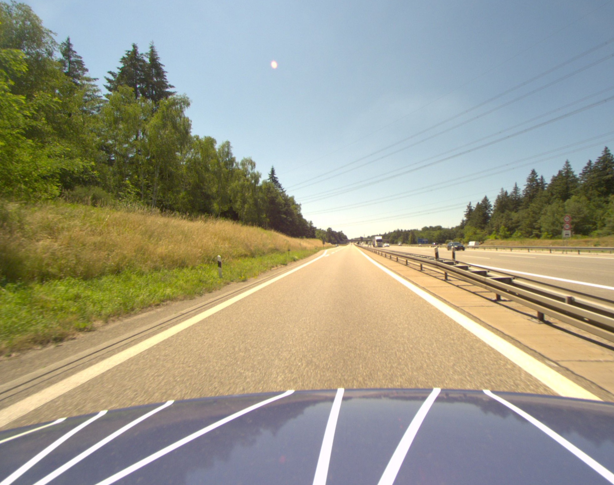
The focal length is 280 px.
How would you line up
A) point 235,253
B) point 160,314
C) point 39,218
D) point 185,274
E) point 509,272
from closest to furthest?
point 160,314
point 39,218
point 185,274
point 509,272
point 235,253

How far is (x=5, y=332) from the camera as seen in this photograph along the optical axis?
5.03 m

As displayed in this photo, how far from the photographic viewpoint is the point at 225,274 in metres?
13.6

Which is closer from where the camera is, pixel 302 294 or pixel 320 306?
pixel 320 306

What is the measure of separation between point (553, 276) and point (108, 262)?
16.8m

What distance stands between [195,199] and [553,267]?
33043 mm

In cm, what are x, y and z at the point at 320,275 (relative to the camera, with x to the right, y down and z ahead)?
(79, 174, 1477)

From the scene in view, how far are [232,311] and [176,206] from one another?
34.2 metres

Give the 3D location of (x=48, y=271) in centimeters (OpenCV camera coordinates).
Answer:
(-592, 68, 741)

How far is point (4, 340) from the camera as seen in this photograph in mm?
4941

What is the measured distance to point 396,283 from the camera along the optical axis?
11.2 meters

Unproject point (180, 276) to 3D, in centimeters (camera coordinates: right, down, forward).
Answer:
(-449, 126, 1098)

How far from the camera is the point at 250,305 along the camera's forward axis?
810 centimetres

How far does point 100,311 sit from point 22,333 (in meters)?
1.36

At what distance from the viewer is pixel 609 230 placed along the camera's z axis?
66433 mm

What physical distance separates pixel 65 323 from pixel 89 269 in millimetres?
2489

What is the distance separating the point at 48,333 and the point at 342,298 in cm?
634

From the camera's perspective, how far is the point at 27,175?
12317 millimetres

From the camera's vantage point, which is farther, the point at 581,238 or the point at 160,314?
the point at 581,238

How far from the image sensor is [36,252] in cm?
721

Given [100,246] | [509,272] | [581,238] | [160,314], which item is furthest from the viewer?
[581,238]

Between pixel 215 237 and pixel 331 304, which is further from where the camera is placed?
pixel 215 237

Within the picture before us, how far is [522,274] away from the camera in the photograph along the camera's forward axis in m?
12.2
